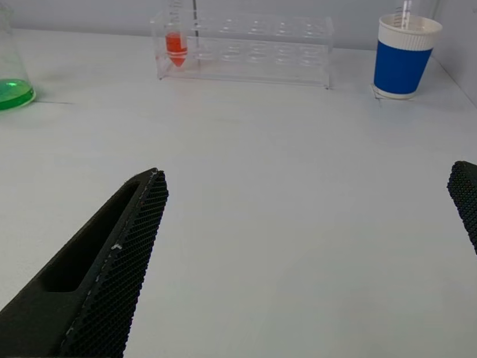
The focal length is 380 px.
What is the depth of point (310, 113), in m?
0.456
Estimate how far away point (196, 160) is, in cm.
36.9
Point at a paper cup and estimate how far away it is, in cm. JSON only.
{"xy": [406, 44], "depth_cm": 45.0}
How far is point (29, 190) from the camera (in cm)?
32.1
